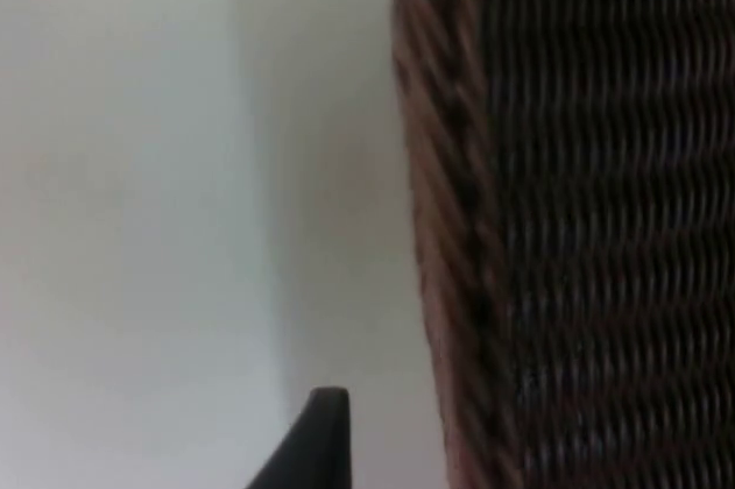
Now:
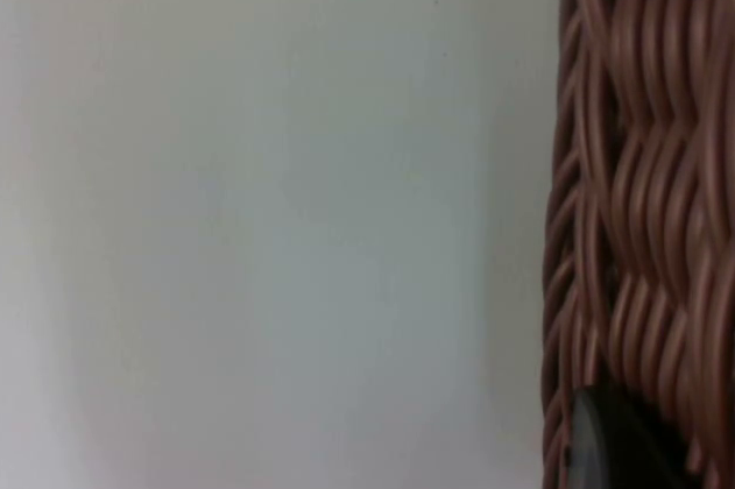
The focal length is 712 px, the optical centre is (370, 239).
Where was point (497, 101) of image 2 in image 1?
out of view
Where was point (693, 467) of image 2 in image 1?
on the gripper
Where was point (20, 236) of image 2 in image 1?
out of view
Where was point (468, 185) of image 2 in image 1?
out of view
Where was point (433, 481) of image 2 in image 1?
out of view
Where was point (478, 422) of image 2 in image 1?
out of view
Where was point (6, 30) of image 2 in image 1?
out of view
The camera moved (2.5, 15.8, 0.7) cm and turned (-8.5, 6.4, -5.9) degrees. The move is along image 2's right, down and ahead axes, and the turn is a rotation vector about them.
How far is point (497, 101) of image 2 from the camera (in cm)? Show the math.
Same point in image 1: out of view, so can't triangulate
Depth by eye ≈ 28.4 cm
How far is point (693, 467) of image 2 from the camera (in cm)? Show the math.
Same point in image 1: it moves with the camera, so can't triangulate
Depth by eye ≈ 11.2 cm
